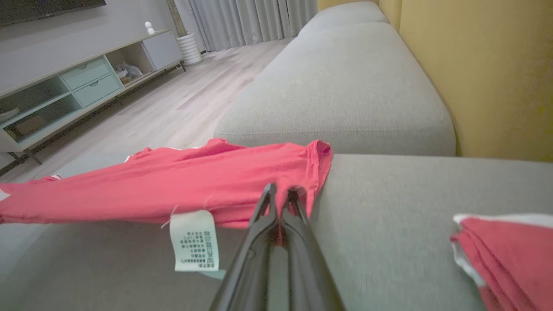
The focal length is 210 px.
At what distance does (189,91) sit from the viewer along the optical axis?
2.035 metres

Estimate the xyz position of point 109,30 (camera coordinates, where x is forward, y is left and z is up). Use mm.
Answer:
(2129, 1740, 1486)

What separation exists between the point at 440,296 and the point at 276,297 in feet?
0.399

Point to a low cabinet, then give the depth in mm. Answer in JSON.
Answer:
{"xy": [77, 86], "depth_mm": 1678}

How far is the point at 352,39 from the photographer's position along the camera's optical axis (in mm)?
840

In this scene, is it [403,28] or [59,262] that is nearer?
[59,262]

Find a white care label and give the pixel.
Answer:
(195, 239)

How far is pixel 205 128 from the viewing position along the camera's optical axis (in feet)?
4.413

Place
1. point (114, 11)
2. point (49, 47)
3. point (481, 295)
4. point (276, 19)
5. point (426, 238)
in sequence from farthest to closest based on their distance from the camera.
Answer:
point (276, 19) → point (114, 11) → point (49, 47) → point (426, 238) → point (481, 295)

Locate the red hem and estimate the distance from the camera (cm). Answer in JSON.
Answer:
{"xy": [195, 185], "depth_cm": 20.7}

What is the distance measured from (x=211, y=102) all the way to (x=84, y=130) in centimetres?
121.7

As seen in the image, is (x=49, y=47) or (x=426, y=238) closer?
(x=426, y=238)

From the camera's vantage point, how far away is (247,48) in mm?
3147

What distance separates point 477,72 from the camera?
360mm

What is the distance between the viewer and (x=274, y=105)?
0.527 meters

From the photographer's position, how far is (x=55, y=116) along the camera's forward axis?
5.513ft

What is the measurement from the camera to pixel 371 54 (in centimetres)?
66.2

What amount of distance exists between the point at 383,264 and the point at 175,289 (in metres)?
0.187

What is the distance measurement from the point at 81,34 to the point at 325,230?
2856 mm

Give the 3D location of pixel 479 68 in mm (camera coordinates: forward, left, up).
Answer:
(353, -352, 181)
